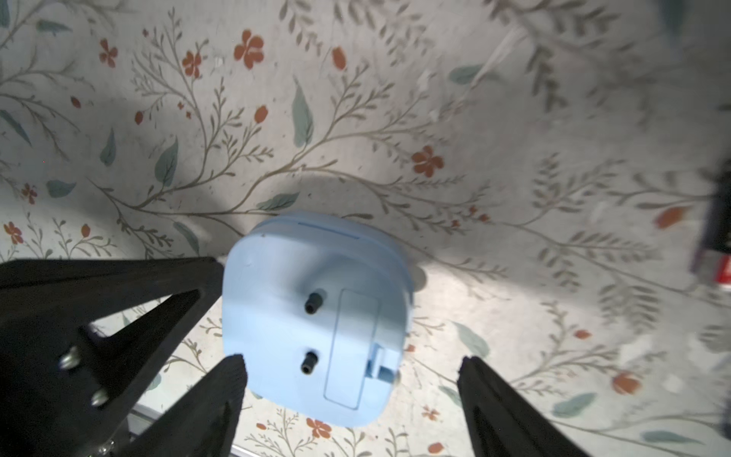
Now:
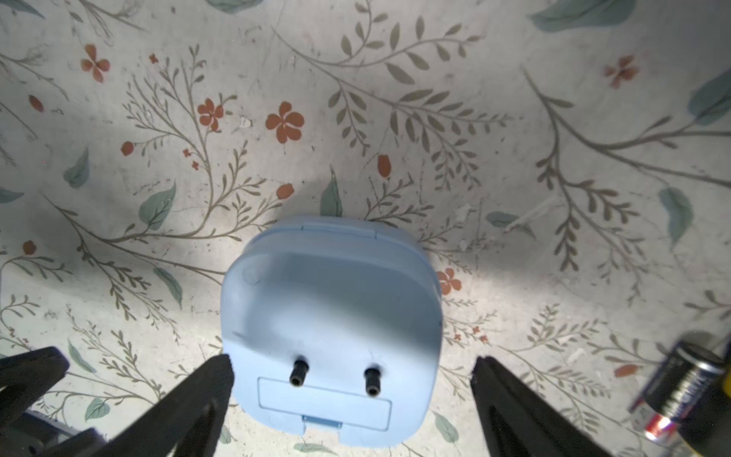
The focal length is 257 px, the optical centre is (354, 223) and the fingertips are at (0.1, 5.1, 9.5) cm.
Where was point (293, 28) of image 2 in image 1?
out of view
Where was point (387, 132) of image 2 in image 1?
[333, 24]
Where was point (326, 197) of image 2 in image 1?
[295, 108]
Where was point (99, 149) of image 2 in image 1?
[120, 126]
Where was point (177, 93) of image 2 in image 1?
[166, 55]
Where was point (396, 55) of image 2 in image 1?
out of view
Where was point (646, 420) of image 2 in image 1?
[715, 270]
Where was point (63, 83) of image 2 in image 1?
[90, 78]
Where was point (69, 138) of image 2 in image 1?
[99, 124]
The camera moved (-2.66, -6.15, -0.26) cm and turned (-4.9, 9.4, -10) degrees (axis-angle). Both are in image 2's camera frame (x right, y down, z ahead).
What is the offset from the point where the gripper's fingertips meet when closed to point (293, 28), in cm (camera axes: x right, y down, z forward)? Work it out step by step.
Match in image 1: out of view, so can't triangulate
Depth ≈ 10.6 cm
Right of the camera ≈ -2.5 cm
Down from the camera ≈ -7.5 cm
From the fingertips = (right, down, depth) - fingertips = (-2.5, -7.5, 10.6) - (0.1, 5.1, 9.5) = (-2.6, -12.6, 1.1) cm
Would the fingertips close on that exact spot? no
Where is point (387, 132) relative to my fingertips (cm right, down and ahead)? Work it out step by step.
Match in image 1: (333, 24)
Lens distortion: small
Without the rotation = (333, 24) rotated by (4.9, -9.4, 10) degrees = (327, -22)
Shift in y = -22 - 132 = -154 px
Pixels from centre = -22 - 223 = -245 px
Depth = (focal length · move down - pixels from centre · move ahead) / shift = (257 · (-6.15) - (-245) · (-0.26)) / (-154) = (-1580.55 - 63.7) / (-154) = -1644.25 / (-154) = 10.7 cm
Right of the camera ≈ 1.3 cm
Down from the camera ≈ -3.5 cm
From the fingertips = (right, down, depth) - fingertips = (1.3, -3.5, 10.7) - (0.1, 5.1, 9.5) = (1.2, -8.6, 1.2) cm
Would the fingertips close on that exact spot? no
